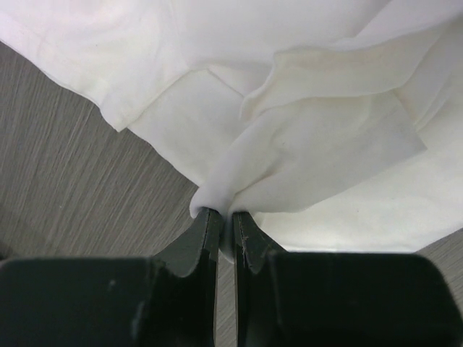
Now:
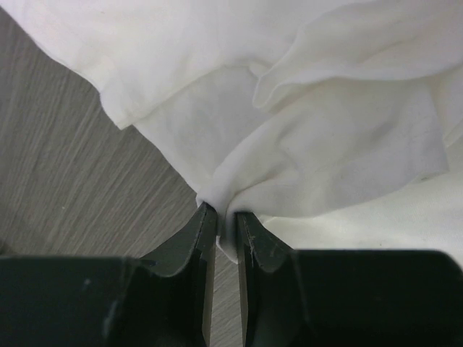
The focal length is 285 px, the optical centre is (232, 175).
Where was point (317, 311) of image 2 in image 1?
on the gripper
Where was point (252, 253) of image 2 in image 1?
on the gripper
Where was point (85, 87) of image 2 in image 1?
[74, 101]
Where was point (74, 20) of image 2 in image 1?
[65, 49]
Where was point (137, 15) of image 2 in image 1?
[111, 42]
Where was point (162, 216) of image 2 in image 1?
[143, 202]
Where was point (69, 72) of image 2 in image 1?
[61, 90]
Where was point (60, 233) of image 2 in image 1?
[58, 231]
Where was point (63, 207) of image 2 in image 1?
[60, 206]
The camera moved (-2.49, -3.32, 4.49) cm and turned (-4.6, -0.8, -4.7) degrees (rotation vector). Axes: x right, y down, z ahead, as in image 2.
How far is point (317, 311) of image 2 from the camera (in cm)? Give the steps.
In image 1: it moves with the camera, so can't triangulate
Estimated depth ≈ 3.0 cm
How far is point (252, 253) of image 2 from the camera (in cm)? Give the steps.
In image 1: it moves with the camera, so can't triangulate
Estimated depth ≈ 8.1 cm
